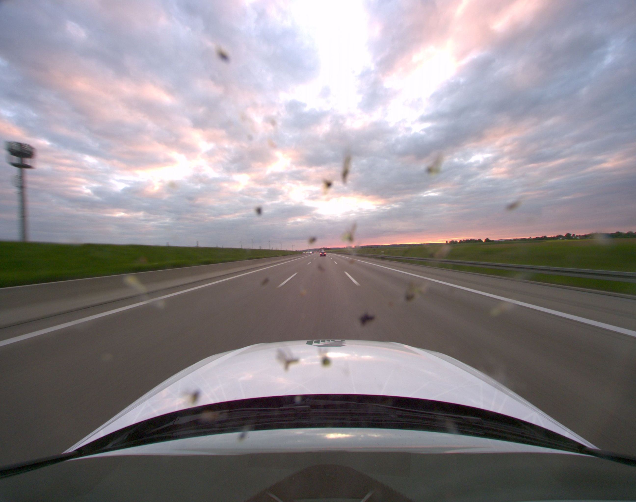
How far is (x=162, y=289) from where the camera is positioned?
388 inches

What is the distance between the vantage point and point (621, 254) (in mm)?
9389

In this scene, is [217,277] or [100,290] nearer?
[100,290]

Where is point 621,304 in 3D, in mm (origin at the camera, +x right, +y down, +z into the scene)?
(7504, 1359, 5962)

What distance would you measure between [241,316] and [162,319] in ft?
5.86

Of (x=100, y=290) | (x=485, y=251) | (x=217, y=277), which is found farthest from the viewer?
(x=485, y=251)

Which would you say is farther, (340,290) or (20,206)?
(20,206)

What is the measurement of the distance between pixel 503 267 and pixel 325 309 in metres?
10.5

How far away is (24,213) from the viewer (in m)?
65.9

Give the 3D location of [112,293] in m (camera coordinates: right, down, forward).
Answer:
(-6.81, 1.40, 7.74)

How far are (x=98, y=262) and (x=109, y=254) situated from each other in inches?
153

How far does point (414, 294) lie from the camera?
7.84 meters

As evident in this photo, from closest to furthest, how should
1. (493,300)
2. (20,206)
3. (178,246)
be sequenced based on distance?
(493,300) → (178,246) → (20,206)

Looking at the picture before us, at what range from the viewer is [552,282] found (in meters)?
9.24

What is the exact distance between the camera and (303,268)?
21446 millimetres

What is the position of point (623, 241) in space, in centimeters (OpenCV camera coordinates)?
(1211, -32, 957)

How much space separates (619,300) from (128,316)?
41.7 feet

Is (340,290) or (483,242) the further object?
(483,242)

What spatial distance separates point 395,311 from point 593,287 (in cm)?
782

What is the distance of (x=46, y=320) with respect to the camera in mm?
5588

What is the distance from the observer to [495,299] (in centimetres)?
686

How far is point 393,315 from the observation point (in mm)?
5459

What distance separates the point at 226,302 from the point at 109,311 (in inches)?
114
